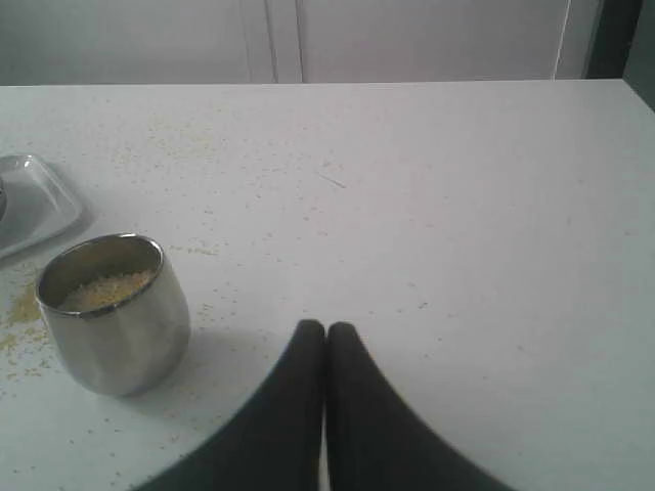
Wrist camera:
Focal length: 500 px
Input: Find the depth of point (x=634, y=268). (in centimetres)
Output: 36.3 cm
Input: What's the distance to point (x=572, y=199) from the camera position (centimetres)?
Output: 43.9 cm
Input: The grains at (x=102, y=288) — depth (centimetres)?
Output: 31.1 cm
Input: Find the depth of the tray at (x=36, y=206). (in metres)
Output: 0.498 m
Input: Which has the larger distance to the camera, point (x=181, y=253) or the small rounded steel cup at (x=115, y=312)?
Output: Point (x=181, y=253)
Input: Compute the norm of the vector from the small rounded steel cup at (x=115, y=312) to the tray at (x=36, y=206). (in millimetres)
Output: 292 mm
